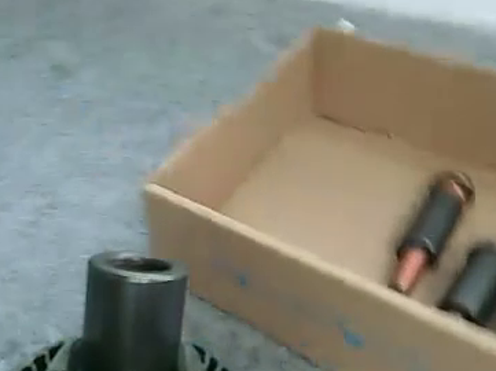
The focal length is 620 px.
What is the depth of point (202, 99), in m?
0.377
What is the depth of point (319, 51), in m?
0.325
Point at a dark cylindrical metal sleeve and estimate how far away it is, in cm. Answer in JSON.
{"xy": [135, 304], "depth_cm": 11.3}
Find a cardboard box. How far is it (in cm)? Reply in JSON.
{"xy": [285, 205], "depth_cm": 30.4}
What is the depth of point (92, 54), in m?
0.427
